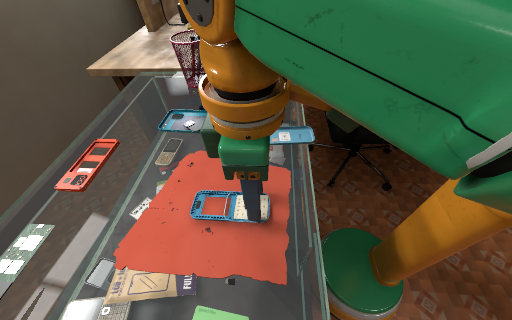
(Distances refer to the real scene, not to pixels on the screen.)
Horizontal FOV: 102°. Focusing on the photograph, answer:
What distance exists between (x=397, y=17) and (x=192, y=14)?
0.103m

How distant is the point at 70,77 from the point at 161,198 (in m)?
1.975

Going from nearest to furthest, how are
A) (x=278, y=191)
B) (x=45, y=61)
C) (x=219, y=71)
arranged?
1. (x=219, y=71)
2. (x=278, y=191)
3. (x=45, y=61)

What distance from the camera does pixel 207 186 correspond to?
331 millimetres

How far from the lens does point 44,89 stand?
4.733ft

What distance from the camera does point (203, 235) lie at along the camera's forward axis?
10.93 inches

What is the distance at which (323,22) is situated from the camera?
0.226 feet

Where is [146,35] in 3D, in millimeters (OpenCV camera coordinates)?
(-447, -508, 847)

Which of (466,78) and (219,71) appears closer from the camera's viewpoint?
(466,78)

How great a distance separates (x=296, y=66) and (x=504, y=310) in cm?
160.3

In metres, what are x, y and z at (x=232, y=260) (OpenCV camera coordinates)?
(-0.029, 0.124, 0.255)

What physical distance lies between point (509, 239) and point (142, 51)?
6.713ft

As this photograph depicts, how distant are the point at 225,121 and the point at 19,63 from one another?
6.368ft

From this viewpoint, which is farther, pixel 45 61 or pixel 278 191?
pixel 45 61

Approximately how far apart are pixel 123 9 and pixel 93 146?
2568 mm

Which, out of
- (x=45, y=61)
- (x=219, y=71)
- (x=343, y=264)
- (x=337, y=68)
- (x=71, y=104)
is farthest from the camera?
(x=71, y=104)

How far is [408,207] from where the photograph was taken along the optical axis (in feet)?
4.323

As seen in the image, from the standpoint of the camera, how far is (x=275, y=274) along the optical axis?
243mm

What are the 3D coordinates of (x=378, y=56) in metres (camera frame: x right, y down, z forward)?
(0.037, -0.031, 0.062)

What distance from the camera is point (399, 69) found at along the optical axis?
0.197 ft

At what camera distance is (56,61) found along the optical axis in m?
1.516

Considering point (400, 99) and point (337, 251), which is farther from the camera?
point (337, 251)

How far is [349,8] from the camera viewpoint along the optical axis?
61 mm
